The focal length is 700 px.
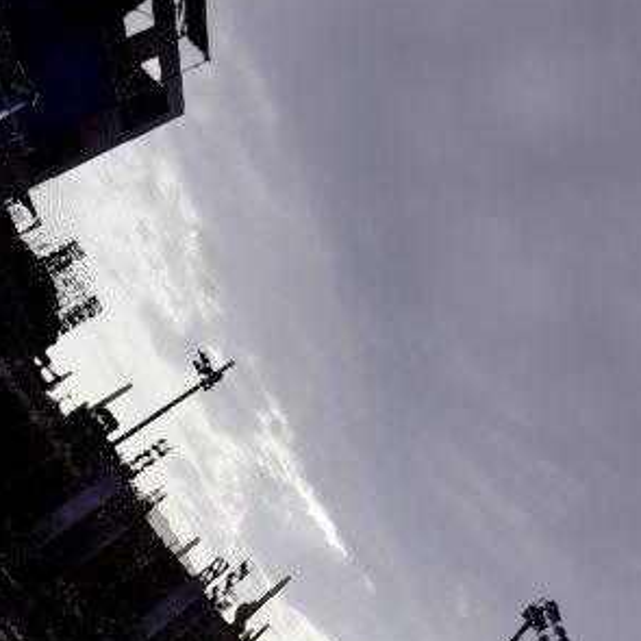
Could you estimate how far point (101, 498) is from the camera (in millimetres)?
25980

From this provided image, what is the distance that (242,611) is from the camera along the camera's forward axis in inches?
2505

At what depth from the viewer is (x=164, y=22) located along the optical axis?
26821 mm

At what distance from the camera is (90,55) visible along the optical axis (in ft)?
77.2

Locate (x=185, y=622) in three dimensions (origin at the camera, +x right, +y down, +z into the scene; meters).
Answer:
(-5.42, 12.51, 28.52)

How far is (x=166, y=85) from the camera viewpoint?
1154 inches

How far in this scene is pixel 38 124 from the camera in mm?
24173

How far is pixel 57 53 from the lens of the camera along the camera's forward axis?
2270 cm

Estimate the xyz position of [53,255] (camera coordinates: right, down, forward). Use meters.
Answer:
(-11.92, -2.82, 32.82)

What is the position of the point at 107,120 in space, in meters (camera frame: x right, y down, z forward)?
(-8.19, -7.73, 28.56)

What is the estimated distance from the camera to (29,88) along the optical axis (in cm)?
958

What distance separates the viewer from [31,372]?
32254mm
